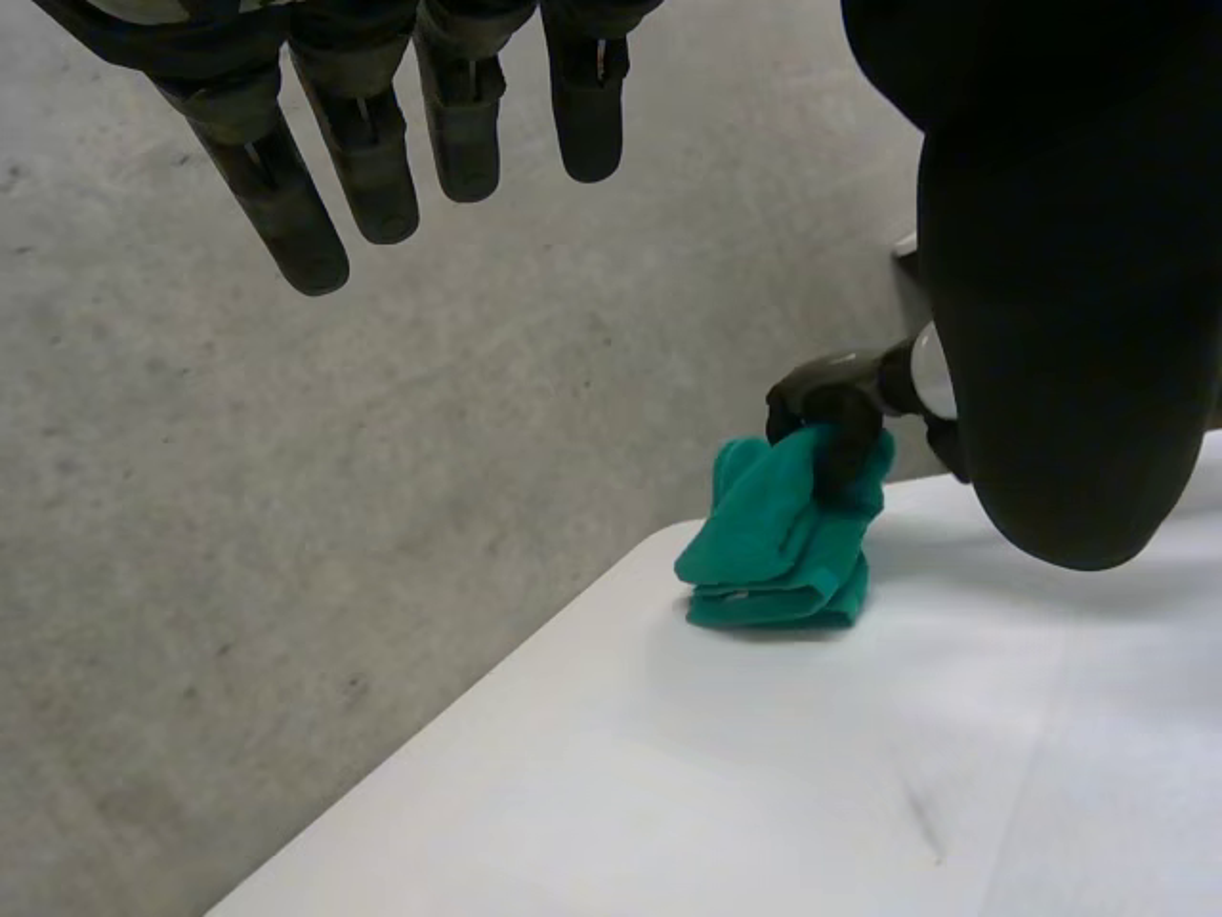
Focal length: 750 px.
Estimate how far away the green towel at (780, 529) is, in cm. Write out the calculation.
Physical span ~ 15.7 cm
Edge pixels: (761, 625), (801, 431)
Span in the image = sqrt((801 - 761)**2 + (625 - 431)**2) = 198 px
Distance = focal length * physical span / span in the image = 750 * 15.7 / 198 = 59.5 cm
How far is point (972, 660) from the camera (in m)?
0.440
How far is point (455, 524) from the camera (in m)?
0.789
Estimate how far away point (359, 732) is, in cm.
68.4
